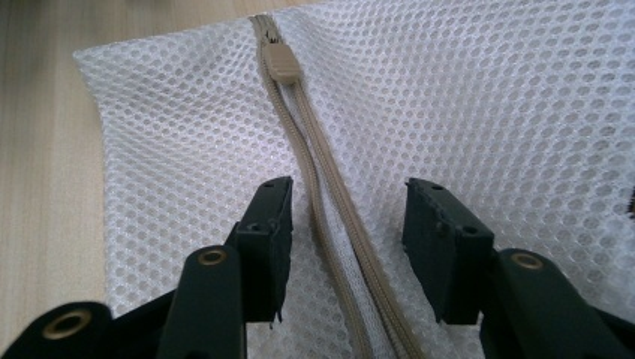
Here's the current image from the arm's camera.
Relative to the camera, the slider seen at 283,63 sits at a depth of 103mm.
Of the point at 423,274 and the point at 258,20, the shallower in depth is the point at 423,274.
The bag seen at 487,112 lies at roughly 95mm from the camera.
